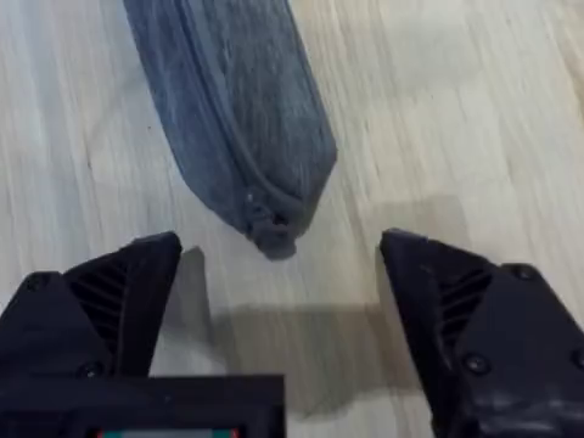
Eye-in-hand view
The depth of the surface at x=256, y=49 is 7.1 in.
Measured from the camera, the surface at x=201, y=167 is 7.7 in away.
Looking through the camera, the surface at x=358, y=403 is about 9.3 in away.
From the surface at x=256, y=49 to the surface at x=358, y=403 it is 7.2 in.
